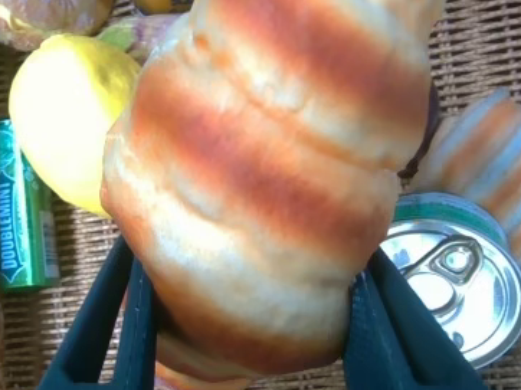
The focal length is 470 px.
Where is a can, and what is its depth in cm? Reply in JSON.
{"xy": [446, 243], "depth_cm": 16.3}
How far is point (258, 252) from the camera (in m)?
0.083
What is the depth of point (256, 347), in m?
0.092
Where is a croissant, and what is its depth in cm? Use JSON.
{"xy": [264, 138], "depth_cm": 7.6}
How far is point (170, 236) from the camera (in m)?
0.086
